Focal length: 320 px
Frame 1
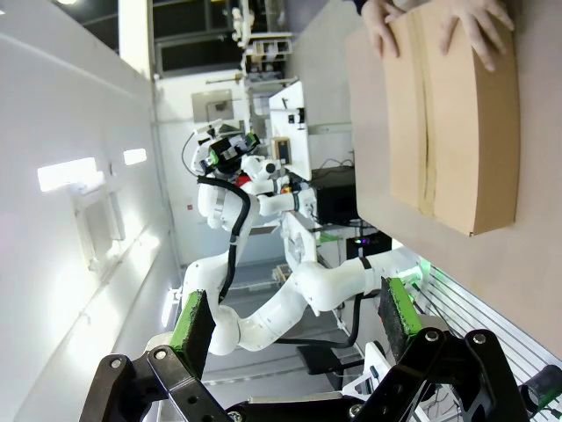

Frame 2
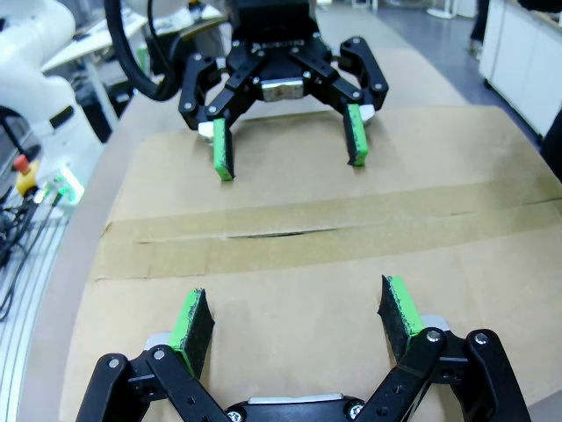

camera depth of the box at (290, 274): 16 cm
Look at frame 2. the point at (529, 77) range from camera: 159 cm
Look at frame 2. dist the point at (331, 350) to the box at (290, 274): 5 cm
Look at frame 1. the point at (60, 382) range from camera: 152 cm
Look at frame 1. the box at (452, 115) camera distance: 40 cm
